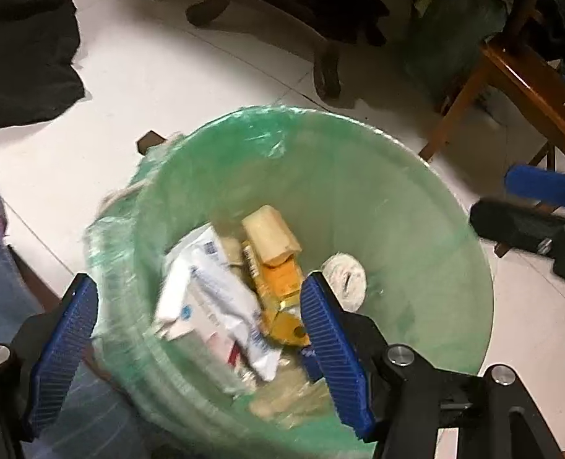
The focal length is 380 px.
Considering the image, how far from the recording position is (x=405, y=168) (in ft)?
0.952

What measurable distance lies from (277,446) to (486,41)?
95.5 centimetres

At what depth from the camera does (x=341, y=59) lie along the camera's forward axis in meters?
1.215

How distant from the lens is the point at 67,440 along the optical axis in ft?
0.397

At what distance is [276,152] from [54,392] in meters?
0.241

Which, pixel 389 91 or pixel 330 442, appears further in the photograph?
pixel 389 91

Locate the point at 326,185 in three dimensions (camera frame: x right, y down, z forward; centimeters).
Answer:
(3.8, -3.6, 31.9)

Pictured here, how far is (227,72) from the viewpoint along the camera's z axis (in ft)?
3.356

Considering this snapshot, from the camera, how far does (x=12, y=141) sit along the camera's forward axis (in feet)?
2.365

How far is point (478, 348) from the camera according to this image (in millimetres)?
220

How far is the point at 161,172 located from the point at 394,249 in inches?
8.04

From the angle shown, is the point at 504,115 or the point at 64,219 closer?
the point at 64,219

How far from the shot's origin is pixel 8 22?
722mm

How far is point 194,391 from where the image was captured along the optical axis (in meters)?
0.160

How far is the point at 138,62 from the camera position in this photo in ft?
3.149

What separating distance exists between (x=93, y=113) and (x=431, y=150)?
2.940ft

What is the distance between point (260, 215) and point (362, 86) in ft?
3.224

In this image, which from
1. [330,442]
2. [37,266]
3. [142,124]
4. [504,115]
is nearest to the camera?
[330,442]

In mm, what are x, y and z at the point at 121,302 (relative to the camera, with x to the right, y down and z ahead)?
(-81, 39, 182)

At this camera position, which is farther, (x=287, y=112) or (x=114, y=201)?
(x=287, y=112)

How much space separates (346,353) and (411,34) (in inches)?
62.30

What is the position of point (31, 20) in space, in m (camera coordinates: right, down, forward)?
(-0.699, -0.594, 0.788)

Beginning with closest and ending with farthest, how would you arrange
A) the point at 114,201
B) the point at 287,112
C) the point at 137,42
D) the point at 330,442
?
the point at 330,442 → the point at 114,201 → the point at 287,112 → the point at 137,42
